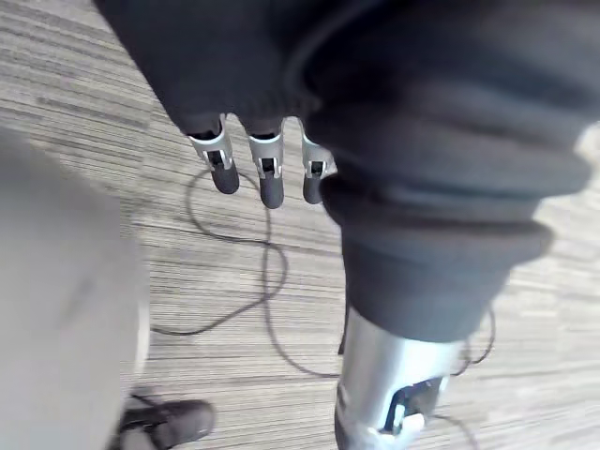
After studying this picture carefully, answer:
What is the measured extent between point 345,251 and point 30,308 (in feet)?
0.341

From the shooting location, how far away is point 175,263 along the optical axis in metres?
0.537

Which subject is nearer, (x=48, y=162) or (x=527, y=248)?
(x=527, y=248)

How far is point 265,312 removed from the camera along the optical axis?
0.592 m

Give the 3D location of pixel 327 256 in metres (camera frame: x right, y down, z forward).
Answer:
(0.046, 0.052, 0.656)

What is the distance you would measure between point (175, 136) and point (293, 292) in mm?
395

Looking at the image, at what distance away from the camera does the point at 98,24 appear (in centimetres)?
51.1

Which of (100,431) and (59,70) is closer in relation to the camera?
(100,431)

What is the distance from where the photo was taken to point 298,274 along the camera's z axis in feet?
2.053

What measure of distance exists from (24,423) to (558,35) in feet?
0.547

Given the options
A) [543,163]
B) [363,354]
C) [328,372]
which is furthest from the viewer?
[328,372]

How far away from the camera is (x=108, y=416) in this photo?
0.393 ft

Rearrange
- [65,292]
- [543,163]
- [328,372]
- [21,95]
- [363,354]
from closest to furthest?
[543,163] < [363,354] < [65,292] < [21,95] < [328,372]

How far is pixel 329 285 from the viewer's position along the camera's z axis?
0.651 m

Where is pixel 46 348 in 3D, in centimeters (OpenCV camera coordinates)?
(-8.9, 3.9, 9.5)

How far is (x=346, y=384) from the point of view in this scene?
0.290ft

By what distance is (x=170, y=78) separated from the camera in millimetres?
77

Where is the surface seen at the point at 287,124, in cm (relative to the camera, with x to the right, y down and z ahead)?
(-4.6, -24.7, 63.8)

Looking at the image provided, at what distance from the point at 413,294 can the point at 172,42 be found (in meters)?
0.083

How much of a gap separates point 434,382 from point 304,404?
2.030 ft

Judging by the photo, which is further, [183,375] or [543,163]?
[183,375]

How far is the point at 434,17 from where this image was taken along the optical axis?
0.145 feet

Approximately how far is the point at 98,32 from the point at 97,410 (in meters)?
0.663
